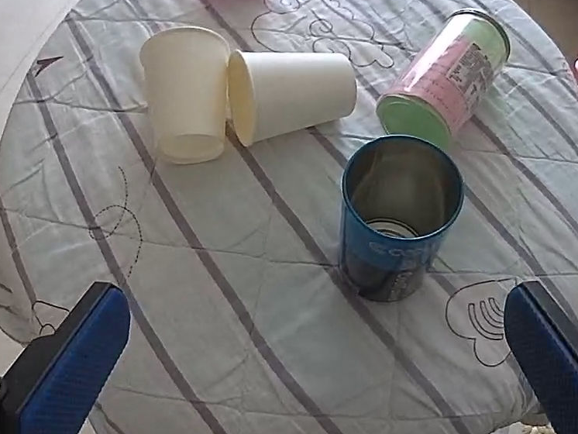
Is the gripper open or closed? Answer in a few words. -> The gripper is open.
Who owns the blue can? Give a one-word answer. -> Unknown
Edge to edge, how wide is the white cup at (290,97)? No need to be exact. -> Maybe 6 cm.
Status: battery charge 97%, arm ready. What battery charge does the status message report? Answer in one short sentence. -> The battery charge is 97%.
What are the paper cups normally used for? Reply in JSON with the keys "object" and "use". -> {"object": "paper cup", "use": "holding drinks"}
